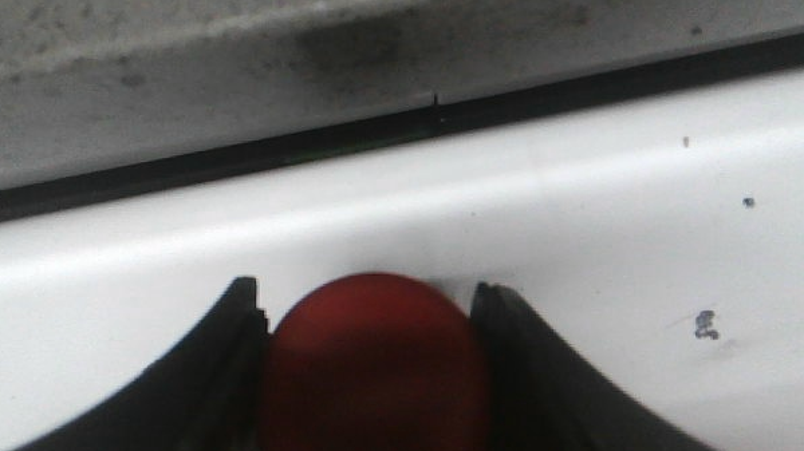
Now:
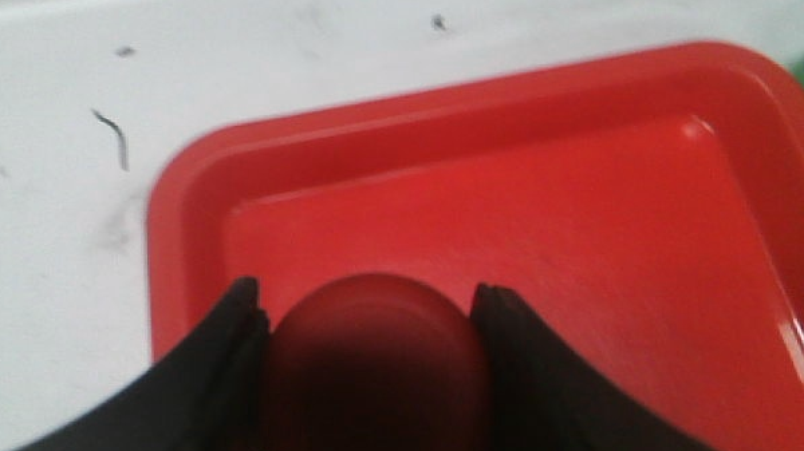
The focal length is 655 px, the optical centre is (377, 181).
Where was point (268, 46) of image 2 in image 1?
hidden
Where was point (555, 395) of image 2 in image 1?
on the gripper
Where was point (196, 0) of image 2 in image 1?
[280, 271]
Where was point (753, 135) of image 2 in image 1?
out of view
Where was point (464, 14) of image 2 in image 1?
[768, 321]
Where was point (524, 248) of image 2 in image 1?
out of view
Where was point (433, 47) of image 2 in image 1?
[712, 395]
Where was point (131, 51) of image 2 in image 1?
hidden
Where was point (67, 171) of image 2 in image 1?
out of view
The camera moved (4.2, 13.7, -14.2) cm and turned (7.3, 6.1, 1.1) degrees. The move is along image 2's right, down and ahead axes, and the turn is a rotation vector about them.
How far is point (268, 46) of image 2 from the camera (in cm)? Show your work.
Same point in image 1: hidden, so can't triangulate
Depth by eye ≈ 30.9 cm
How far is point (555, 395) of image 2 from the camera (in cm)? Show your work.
Same point in image 1: it moves with the camera, so can't triangulate
Depth by eye ≈ 8.3 cm
